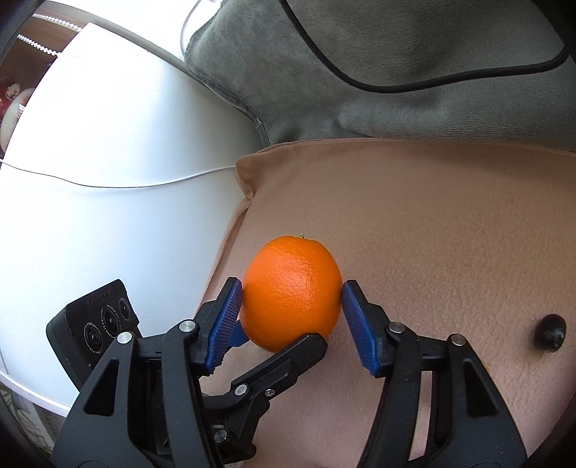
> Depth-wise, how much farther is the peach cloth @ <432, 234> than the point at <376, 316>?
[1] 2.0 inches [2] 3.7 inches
1
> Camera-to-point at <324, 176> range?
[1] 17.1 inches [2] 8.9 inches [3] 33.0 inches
2
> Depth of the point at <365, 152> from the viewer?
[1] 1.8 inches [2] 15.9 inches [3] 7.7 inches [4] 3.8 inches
3
